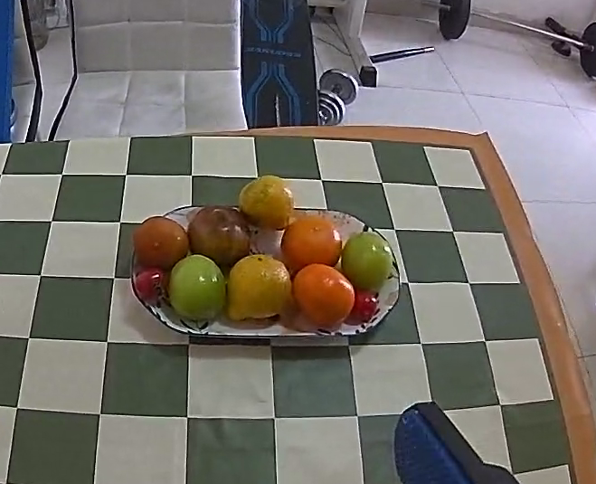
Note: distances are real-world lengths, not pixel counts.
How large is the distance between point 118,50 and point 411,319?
992mm

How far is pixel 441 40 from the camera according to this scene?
2473mm

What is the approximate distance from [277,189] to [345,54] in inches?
72.56

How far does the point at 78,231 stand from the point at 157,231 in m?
0.128

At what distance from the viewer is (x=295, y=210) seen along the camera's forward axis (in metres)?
0.640

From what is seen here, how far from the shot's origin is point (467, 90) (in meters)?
2.225

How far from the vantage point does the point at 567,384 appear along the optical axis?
0.574 m

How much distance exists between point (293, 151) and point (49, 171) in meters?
0.316

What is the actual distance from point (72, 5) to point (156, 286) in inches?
36.17

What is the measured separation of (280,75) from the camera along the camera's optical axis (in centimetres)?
179.1

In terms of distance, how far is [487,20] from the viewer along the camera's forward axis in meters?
2.636

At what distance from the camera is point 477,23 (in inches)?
103.80

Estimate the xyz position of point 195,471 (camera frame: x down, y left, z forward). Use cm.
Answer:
(20.4, 8.4, 45.6)

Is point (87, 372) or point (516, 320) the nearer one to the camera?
point (87, 372)

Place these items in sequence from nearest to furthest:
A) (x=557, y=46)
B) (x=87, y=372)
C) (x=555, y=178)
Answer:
(x=87, y=372), (x=555, y=178), (x=557, y=46)

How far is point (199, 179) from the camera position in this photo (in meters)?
0.667

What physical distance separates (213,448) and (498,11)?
2.803 m

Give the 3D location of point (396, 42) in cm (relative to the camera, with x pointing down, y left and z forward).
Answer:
(-88.3, -47.3, 237.4)

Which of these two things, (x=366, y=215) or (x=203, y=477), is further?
(x=366, y=215)

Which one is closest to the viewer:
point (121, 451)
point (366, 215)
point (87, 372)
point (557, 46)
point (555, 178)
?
point (121, 451)

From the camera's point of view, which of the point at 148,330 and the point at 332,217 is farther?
the point at 332,217

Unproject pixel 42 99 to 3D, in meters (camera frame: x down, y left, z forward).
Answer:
(-0.369, 0.633, 1.265)

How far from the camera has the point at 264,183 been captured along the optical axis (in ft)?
1.881
